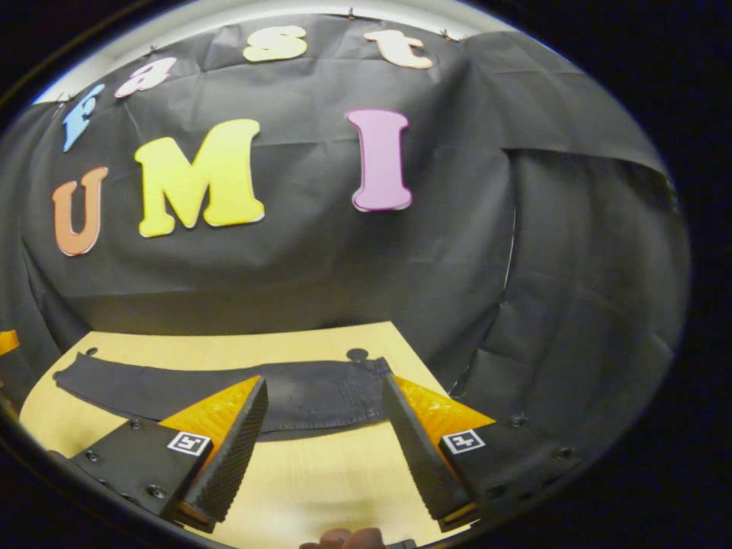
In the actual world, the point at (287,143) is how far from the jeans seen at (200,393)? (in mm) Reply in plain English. About 698mm, straight-line.
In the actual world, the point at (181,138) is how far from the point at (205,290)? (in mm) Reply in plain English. About 500mm, straight-line.
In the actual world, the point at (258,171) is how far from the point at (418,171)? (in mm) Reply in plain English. About 428mm, straight-line.
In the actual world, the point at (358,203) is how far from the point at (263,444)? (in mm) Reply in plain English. About 639mm, straight-line.
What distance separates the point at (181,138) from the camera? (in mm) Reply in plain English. Maybe 417mm.
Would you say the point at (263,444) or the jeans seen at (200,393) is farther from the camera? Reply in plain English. The jeans seen at (200,393) is the farther one.
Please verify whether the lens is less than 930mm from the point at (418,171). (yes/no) yes
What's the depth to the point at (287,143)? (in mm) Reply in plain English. I'd estimate 520mm.
